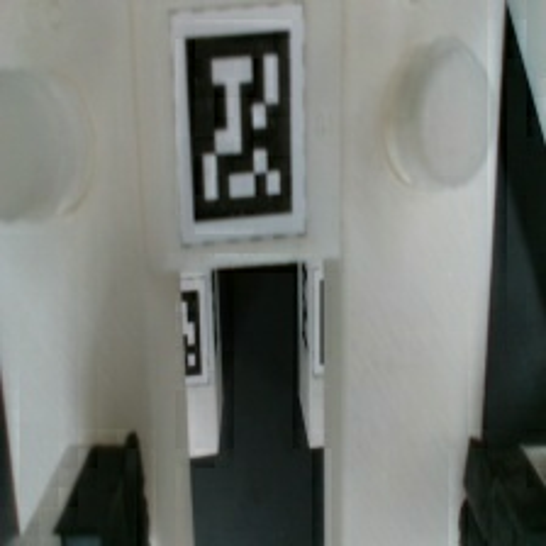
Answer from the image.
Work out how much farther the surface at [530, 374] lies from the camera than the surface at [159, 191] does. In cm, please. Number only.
11.0

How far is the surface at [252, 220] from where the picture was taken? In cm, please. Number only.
8.0

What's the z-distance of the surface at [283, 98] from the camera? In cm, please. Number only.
7.7

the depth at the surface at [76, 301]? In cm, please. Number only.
7.2

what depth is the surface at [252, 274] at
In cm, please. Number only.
18.0

